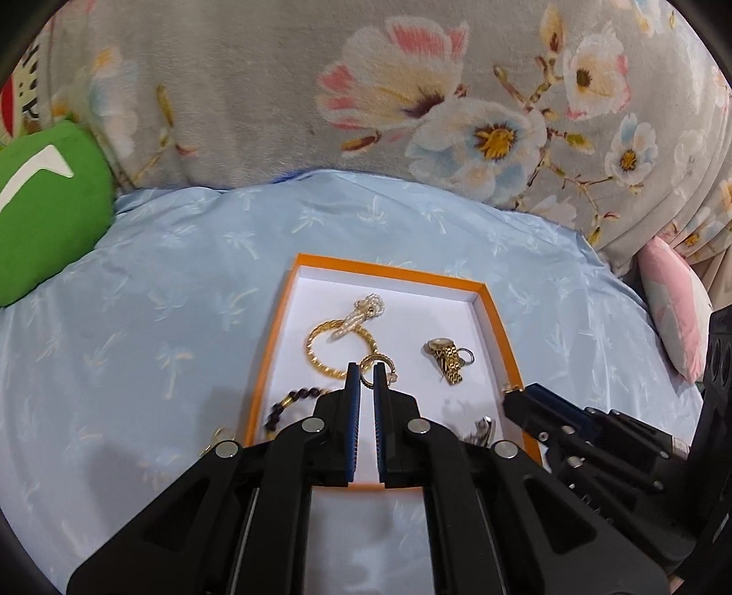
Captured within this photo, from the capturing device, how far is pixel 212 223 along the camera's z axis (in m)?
0.301

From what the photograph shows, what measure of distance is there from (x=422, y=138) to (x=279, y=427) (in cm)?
38.7

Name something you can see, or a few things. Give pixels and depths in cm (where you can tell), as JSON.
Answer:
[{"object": "flowered blanket", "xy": [228, 91], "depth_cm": 25.8}, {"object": "small hoop", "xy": [375, 364]}, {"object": "blue sheet", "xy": [150, 329], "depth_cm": 20.7}]

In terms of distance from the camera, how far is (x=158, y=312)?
8.73 inches

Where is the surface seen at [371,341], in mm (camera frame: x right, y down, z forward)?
(5, 39, 246)

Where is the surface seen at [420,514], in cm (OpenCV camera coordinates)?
(3.7, 14.7, 14.7)

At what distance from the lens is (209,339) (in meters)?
0.217

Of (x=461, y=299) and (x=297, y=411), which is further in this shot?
(x=461, y=299)

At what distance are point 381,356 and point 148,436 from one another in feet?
0.676

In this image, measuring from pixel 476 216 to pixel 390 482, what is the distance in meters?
0.400

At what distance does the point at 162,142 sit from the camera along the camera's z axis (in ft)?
0.942

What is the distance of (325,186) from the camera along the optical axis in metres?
0.364

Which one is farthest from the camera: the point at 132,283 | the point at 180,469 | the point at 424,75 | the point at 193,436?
the point at 424,75

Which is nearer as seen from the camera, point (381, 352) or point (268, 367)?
point (268, 367)

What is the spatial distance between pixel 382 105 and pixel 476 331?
30.2 centimetres

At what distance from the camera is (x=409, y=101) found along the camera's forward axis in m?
0.300

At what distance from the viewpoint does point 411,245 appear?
1.115 ft

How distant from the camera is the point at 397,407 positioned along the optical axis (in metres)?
0.087
